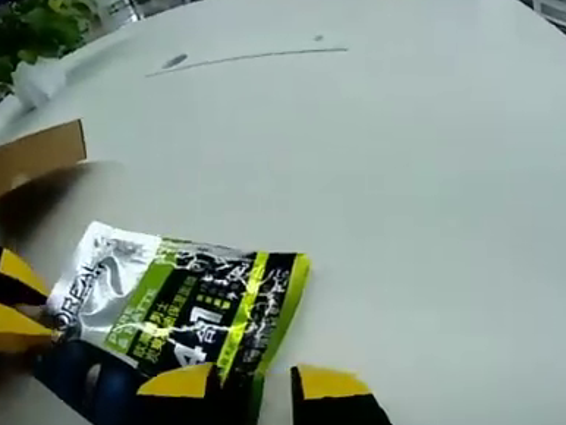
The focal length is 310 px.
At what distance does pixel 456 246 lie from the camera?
140 millimetres

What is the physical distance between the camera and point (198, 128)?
25.6 cm

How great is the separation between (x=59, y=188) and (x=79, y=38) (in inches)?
22.58

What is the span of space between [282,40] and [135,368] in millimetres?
394

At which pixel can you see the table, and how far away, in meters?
[442, 178], 0.169 meters

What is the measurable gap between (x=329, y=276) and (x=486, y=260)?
8.3 centimetres

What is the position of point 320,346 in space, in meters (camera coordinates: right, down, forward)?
(0.017, 0.058, 0.124)

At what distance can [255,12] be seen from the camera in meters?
0.508

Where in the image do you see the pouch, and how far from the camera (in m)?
[185, 309], 0.145 m

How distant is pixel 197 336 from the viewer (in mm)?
135

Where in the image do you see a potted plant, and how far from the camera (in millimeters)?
(38,31), 416 millimeters

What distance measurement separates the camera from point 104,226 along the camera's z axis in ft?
0.658

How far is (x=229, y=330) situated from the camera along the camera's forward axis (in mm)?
134

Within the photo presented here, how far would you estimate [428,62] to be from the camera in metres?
0.265

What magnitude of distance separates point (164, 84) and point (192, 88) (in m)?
0.064

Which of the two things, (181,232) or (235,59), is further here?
(235,59)

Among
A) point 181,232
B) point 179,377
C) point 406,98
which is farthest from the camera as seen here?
point 406,98

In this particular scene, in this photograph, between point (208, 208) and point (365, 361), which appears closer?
point (365, 361)

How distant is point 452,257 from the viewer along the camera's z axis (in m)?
0.137

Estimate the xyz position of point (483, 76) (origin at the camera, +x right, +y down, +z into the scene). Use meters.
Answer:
(0.200, -0.135, 0.236)
